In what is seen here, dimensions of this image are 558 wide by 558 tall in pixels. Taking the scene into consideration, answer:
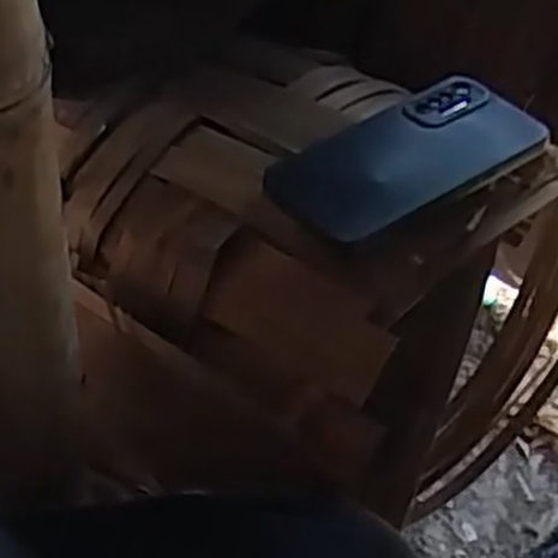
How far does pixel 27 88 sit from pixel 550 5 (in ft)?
2.299

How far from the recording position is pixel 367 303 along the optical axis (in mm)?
486

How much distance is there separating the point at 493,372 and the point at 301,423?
399 mm

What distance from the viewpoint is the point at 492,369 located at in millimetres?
842

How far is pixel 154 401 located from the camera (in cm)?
49.7

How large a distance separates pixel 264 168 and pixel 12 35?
25.1cm

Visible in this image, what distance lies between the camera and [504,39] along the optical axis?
0.934 m

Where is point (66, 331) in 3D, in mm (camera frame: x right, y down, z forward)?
(-99, 25, 406)

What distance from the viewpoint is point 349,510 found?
1.568 ft

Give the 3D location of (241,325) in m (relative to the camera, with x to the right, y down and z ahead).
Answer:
(-0.022, 0.026, 0.499)

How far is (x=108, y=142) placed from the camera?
0.555 metres

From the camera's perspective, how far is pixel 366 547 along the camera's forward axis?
473 mm

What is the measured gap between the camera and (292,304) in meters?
0.494

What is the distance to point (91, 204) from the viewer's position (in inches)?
21.40

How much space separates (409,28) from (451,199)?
496 mm

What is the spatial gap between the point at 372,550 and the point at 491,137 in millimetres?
248

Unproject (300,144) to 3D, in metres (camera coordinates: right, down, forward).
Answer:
(0.011, -0.080, 0.544)
